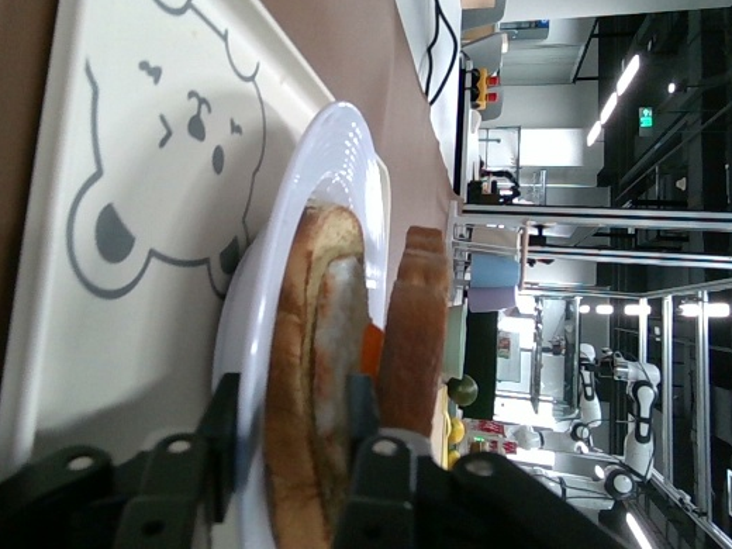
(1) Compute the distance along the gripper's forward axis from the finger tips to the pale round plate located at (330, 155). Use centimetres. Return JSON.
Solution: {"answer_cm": 5.6}
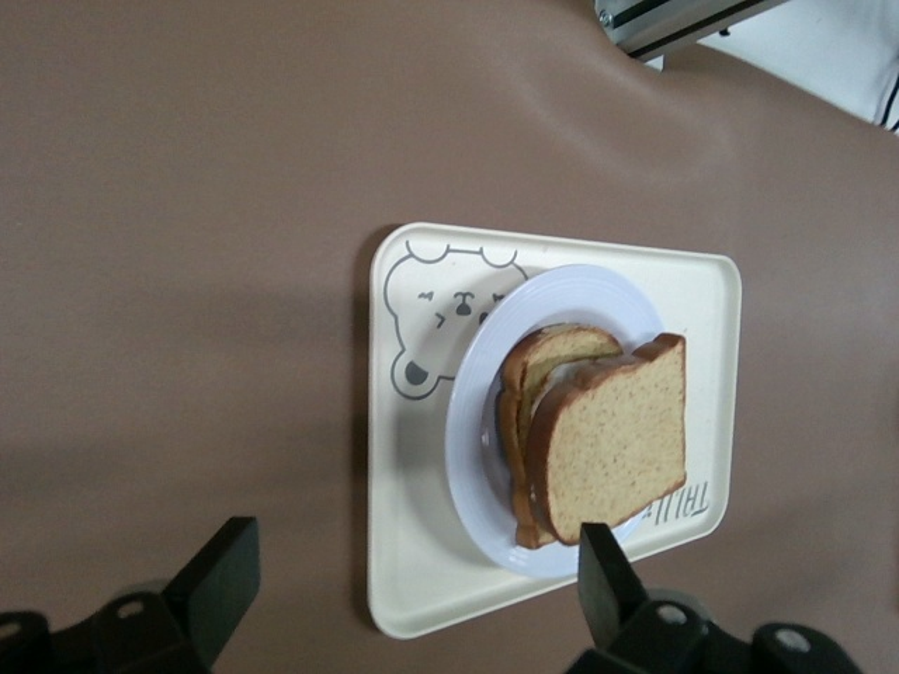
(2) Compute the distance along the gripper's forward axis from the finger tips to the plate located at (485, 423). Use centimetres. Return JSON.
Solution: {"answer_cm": 19.6}
